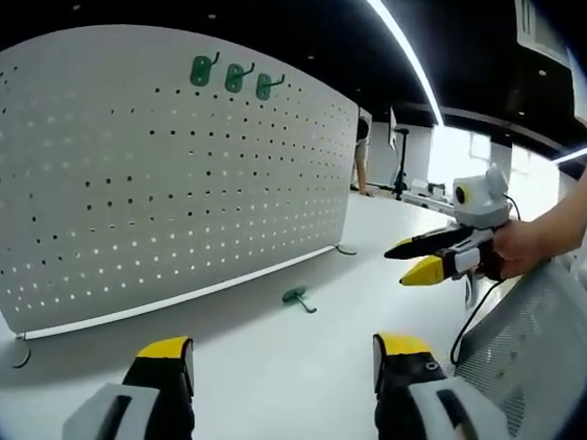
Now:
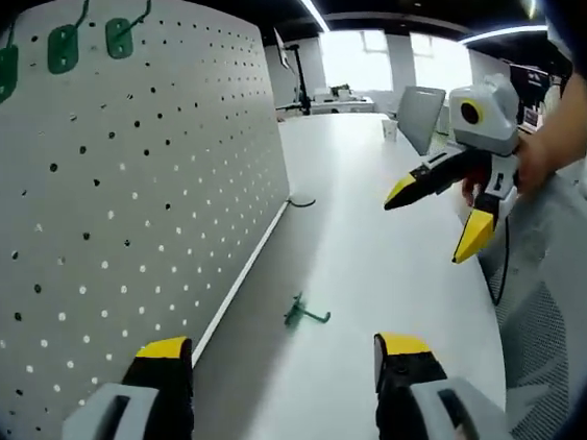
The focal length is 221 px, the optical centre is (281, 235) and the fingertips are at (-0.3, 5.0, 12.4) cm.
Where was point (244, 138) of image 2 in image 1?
[318, 181]
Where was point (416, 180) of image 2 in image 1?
[412, 242]
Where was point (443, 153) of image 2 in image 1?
[443, 229]
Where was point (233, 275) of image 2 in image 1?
[259, 266]
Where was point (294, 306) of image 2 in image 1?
[295, 294]
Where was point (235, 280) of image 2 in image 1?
[259, 270]
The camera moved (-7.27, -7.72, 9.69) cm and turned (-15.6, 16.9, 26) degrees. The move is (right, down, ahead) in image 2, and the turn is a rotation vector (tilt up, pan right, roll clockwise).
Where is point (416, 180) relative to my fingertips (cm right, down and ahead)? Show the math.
In image 1: (412, 242)
Lens distortion: large, but it mostly cancels out here
Without the rotation = (412, 242) rotated by (15.6, -16.9, -26) degrees = (319, 143)
Parallax in x = 319 − 416 = -97 px
Pixels from centre = 319 − 281 = 38 px
Depth = (focal length × move right − pixels from centre × move ahead) / parallax = (221 × (-7.27) − 38 × 9.69) / (-97) = (-1606.67 − 368.22) / (-97) = -1974.89 / (-97) = 20.4 cm
Right of the camera ≈ 14.9 cm
Down from the camera ≈ -6.0 cm
From the fingertips = (right, down, depth) − fingertips = (14.9, -6.0, 20.4) − (-0.3, 5.0, 12.4) = (15.2, -11.0, 8.0) cm
Is that point where the fingertips would close? no
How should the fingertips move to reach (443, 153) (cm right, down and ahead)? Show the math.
In image 1: (443, 229)
Lens distortion: too large to triangulate
Depth ≈ 19.3 cm
Right of the camera ≈ 19.0 cm
Down from the camera ≈ -9.6 cm
From the fingertips = (right, down, depth) − fingertips = (19.0, -9.6, 19.3) − (-0.3, 5.0, 12.4) = (19.3, -14.6, 6.9) cm
Is that point where the fingertips would close? no
